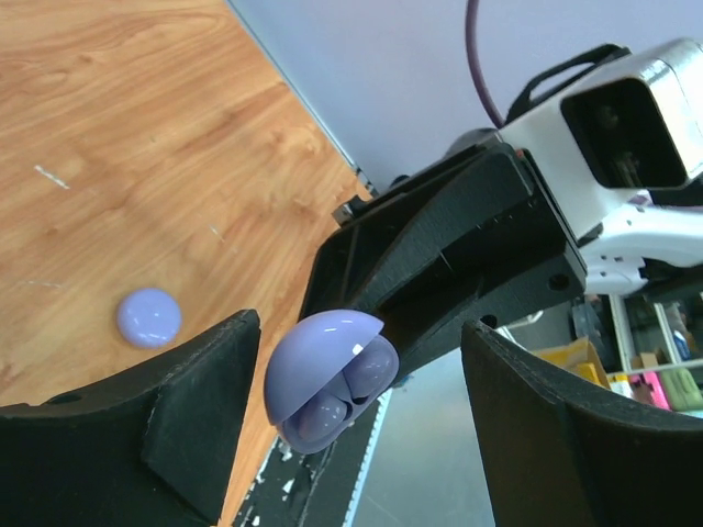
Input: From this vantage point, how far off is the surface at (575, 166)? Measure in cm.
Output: 17.0 centimetres
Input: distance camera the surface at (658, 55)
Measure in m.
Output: 0.130 metres
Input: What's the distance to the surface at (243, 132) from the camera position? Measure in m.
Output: 0.524 metres
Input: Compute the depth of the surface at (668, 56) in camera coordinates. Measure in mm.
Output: 128 millimetres
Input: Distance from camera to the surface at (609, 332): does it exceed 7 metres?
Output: No
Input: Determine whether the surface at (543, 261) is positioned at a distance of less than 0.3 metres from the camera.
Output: Yes
